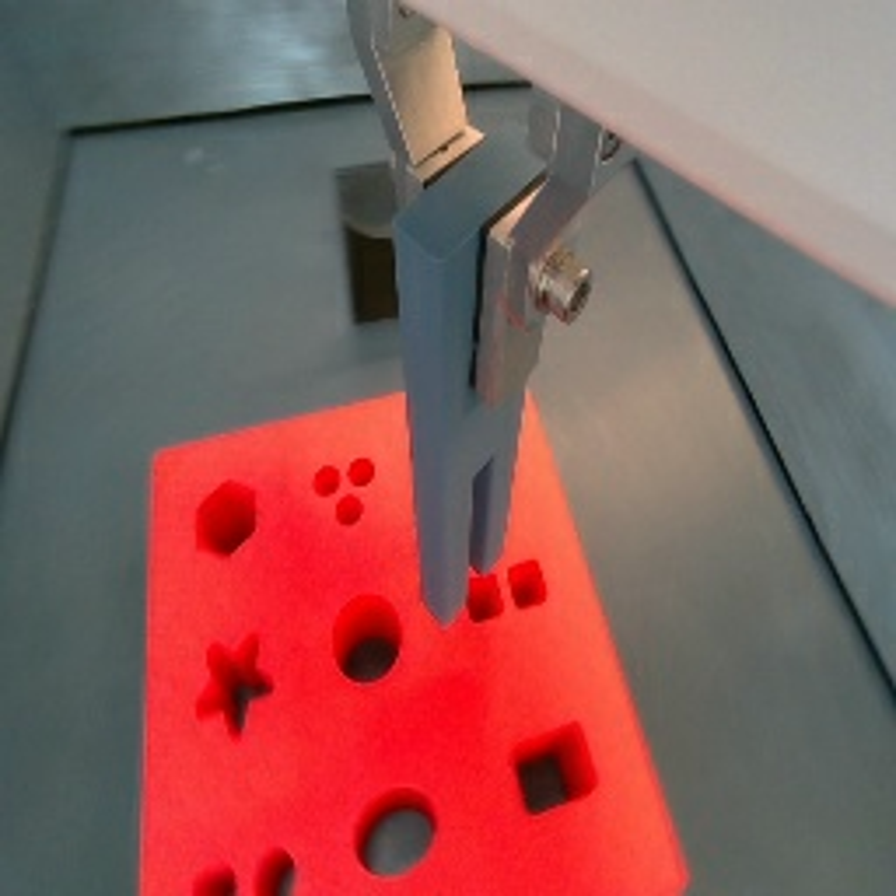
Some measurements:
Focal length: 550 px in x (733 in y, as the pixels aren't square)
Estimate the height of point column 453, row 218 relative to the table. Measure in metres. ~0.243 m
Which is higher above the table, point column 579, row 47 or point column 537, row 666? point column 579, row 47
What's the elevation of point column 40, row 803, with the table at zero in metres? ~0.000 m
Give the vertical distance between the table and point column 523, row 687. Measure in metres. ~0.049 m
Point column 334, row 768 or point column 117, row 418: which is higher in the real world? point column 334, row 768
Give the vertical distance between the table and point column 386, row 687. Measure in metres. ~0.050 m
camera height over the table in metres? ~0.321 m
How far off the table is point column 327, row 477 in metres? ~0.044 m
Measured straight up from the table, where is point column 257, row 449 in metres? ~0.050 m
